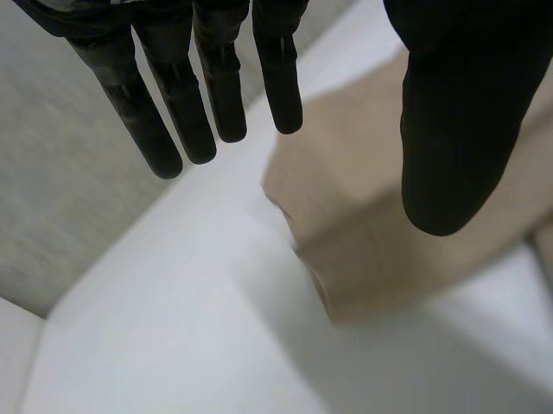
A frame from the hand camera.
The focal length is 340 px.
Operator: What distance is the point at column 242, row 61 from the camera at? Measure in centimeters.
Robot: Depth: 66.0 cm.
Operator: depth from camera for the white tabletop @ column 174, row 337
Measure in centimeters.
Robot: It's 37.5 cm away.
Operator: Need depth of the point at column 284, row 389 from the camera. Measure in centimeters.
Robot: I'd estimate 26.3 cm.
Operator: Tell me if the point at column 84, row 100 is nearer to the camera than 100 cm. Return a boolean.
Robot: True
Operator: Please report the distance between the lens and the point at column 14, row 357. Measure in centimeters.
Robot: That's 49.9 cm.
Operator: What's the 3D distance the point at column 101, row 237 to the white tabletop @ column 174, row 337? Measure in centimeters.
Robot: About 34.6 cm, straight-line.
